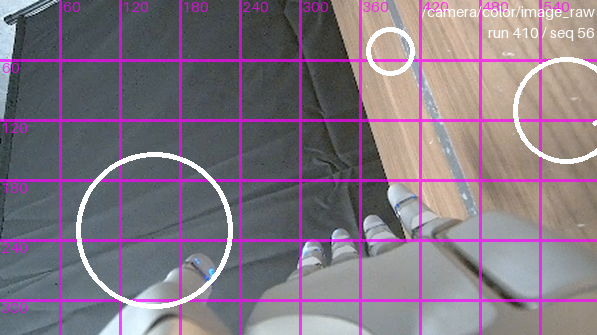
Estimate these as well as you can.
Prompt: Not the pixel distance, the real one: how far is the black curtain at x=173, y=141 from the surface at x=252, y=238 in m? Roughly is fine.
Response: 0.27 m.

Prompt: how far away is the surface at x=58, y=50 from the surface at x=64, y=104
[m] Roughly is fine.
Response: 0.18 m.

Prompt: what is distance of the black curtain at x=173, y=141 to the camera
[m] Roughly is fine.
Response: 0.63 m.

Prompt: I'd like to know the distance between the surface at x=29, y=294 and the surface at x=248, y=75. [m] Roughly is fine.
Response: 0.61 m.

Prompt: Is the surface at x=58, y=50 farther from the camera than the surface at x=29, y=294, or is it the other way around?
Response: The surface at x=58, y=50.

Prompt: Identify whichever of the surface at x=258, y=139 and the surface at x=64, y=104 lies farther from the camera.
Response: The surface at x=64, y=104.

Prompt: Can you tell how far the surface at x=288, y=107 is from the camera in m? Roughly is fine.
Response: 0.60 m.

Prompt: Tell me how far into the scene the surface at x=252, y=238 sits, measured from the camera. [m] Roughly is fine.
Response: 0.52 m.

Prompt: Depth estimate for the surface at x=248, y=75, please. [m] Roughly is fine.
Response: 0.65 m.

